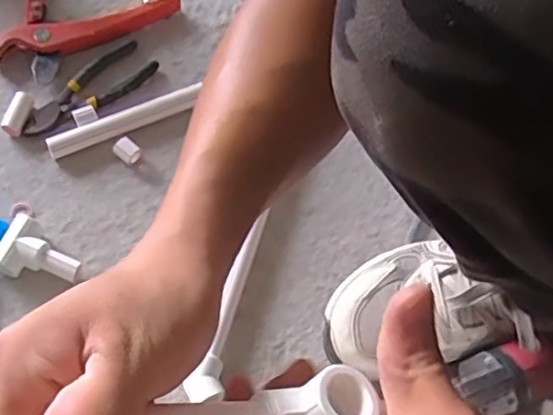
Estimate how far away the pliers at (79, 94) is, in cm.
63.8
